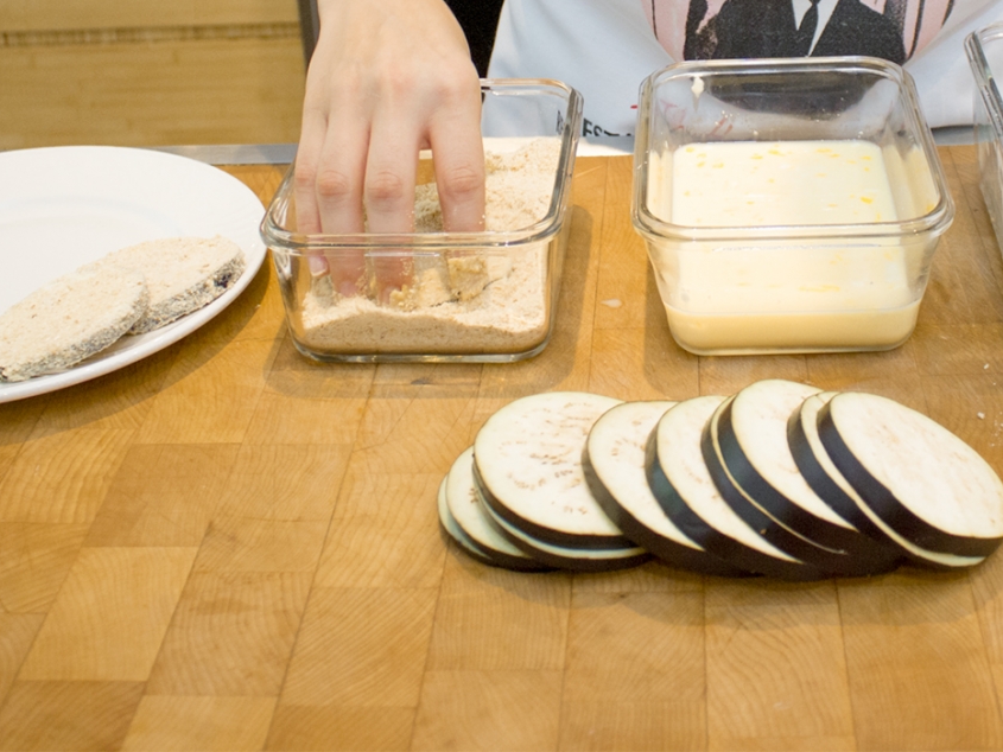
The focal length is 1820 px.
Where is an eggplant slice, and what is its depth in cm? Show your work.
Position in the image: (779, 529)
Edge pixels: (702, 443), (869, 574)
Size in the image = √((869 - 702)² + (574 - 443)²) = 212 px
True size ≈ 9.0 cm
Distance = focal length × true size / size in the image = 1820 × 9.0 / 212 = 77.3 cm
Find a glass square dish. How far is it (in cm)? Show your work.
Position in the image: (439, 262)
Edge pixels: (298, 350), (577, 146)
Size in the image = √((577 - 298)² + (350 - 146)²) = 346 px
True size ≈ 17.2 cm
Distance = focal length × true size / size in the image = 1820 × 17.2 / 346 = 90.5 cm
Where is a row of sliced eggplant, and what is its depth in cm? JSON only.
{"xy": [724, 488], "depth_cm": 77.6}
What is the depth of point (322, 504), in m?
0.83
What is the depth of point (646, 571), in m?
0.79
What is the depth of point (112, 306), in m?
0.90
